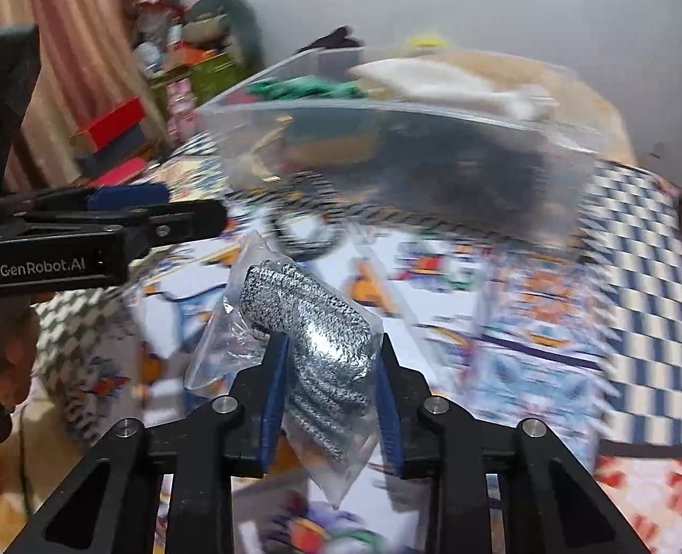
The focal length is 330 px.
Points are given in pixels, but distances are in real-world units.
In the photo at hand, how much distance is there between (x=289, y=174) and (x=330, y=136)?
5.2 cm

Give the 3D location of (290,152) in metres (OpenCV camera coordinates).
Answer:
(-0.032, -0.080, 0.199)

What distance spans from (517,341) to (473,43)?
1.547 m

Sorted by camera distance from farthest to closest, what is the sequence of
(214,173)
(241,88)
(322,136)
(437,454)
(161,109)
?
1. (161,109)
2. (214,173)
3. (241,88)
4. (322,136)
5. (437,454)

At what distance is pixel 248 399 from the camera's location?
8.1 centimetres

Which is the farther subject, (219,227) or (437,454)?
(219,227)

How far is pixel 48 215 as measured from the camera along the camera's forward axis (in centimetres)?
8.6

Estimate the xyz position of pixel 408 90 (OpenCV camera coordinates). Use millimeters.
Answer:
(35, -93, 143)

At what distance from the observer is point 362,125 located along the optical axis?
160 mm

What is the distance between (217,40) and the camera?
132.9 cm

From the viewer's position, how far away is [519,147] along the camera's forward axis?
0.421 feet

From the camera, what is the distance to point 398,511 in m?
0.096

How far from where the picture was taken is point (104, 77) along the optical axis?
1157 mm

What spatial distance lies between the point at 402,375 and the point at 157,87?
1.899 meters

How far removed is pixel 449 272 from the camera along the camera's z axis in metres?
0.164

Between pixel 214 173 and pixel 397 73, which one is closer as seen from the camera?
pixel 397 73

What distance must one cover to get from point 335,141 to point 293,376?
0.131 meters

